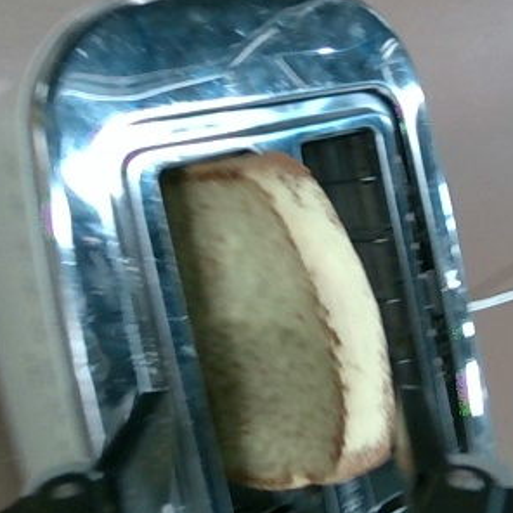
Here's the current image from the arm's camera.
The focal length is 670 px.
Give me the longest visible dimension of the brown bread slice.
10.0 cm

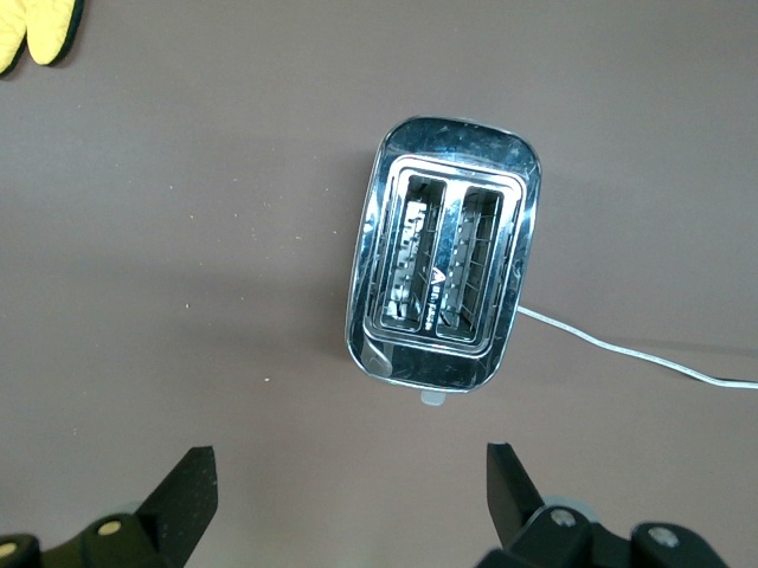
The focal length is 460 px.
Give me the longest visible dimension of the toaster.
24.2 cm

